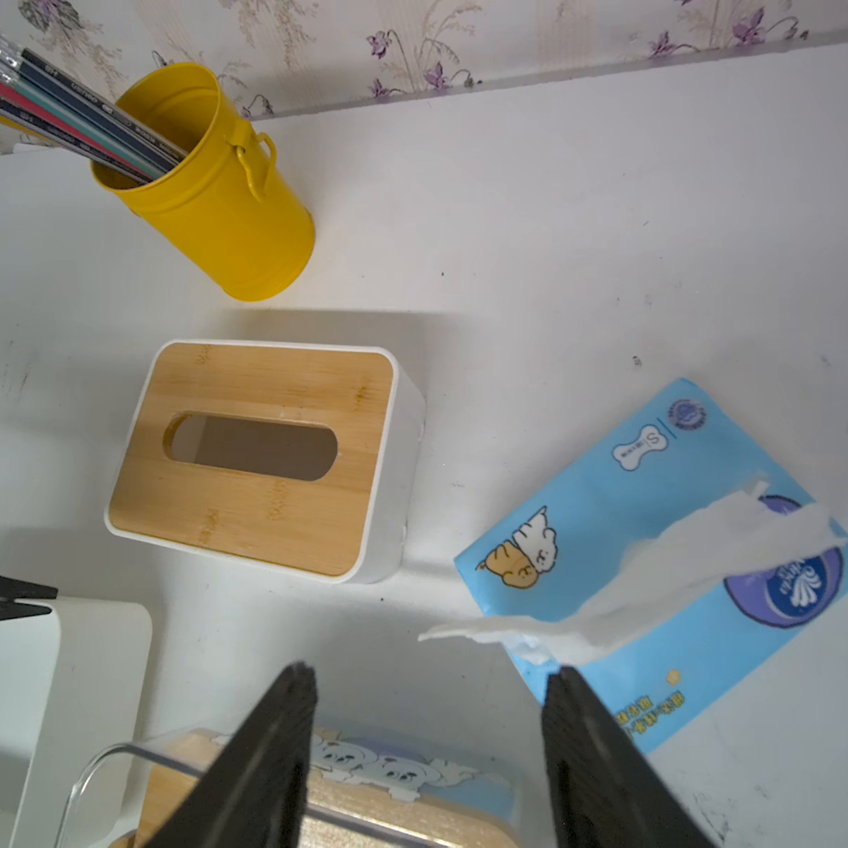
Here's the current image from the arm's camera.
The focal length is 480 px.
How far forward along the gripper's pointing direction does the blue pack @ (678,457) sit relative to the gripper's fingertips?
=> 111 mm
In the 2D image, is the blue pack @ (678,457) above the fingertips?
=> Yes
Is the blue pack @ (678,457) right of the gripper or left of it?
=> Right
